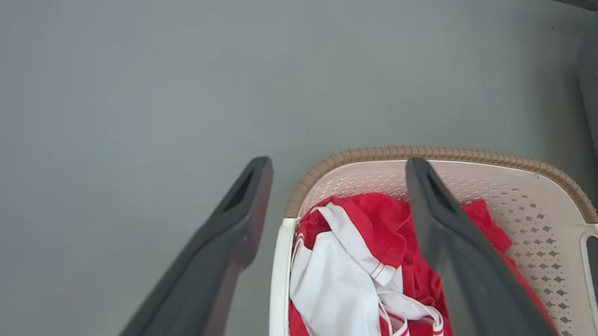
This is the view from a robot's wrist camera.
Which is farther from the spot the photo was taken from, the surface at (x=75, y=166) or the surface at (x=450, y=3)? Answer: the surface at (x=450, y=3)
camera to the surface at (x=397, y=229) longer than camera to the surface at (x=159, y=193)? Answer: no
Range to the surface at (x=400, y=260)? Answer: 12.2 inches
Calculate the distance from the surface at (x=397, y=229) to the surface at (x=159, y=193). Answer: 9.8 inches
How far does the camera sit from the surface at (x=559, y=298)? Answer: 11.5 inches
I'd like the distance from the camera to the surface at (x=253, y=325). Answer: 13.8 inches
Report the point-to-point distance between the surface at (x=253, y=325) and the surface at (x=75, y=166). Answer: 9.7 inches
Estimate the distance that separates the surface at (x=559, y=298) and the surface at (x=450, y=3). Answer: 17.2 inches
